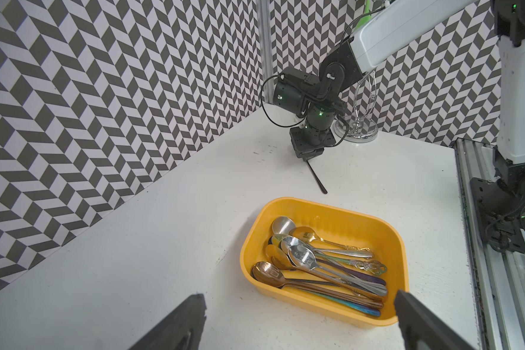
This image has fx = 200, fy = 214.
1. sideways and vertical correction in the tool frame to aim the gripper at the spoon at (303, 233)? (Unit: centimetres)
3 centimetres to the right, then 17 centimetres down
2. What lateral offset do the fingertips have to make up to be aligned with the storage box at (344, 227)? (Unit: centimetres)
11 centimetres to the right
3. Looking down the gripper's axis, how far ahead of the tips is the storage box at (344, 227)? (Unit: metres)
0.24 metres
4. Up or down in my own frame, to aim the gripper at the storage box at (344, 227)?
down
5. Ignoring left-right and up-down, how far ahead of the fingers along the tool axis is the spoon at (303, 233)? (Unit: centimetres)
24 centimetres
